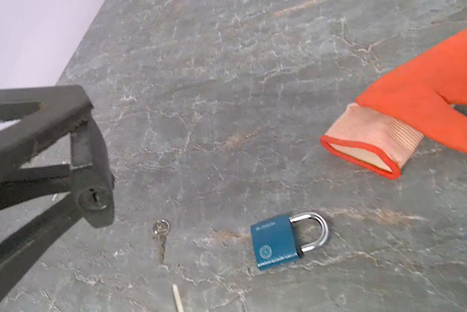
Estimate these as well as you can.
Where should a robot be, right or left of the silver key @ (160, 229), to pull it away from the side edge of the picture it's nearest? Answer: right
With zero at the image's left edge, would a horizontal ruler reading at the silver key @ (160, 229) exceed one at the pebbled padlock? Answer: no
